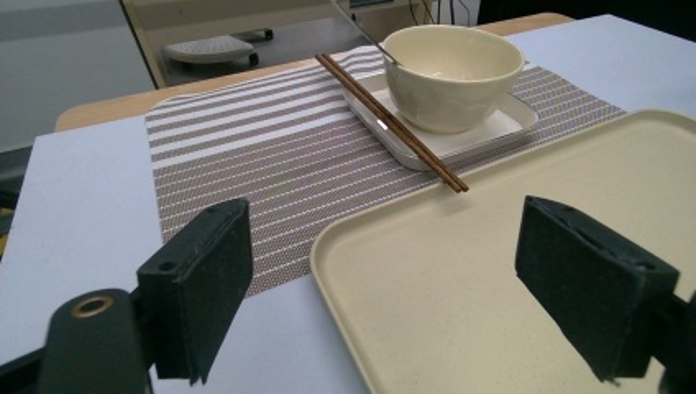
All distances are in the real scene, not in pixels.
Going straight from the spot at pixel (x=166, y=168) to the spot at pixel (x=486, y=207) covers 26.1cm.
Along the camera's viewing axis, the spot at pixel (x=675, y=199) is 26.9cm out.
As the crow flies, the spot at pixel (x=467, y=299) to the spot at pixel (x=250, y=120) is 25.9cm.
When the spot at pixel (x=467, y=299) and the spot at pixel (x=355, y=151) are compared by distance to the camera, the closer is the spot at pixel (x=467, y=299).
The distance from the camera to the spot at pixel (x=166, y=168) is 30.1cm.
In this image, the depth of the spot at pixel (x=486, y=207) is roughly 26.2cm.
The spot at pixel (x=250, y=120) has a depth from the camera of 35.2cm.
